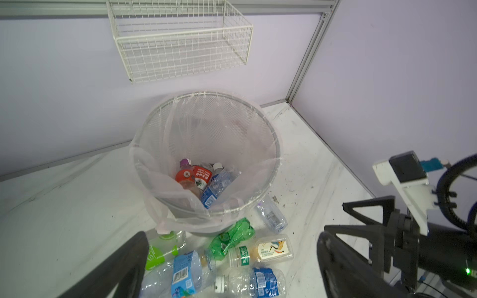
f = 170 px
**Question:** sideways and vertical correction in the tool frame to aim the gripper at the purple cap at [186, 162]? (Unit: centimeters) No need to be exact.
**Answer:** Left: 13 centimeters; down: 17 centimeters.

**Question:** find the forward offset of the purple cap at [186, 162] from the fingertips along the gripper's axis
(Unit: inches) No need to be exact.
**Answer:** Roughly 14 inches.

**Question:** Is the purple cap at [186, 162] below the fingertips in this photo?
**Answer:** No.

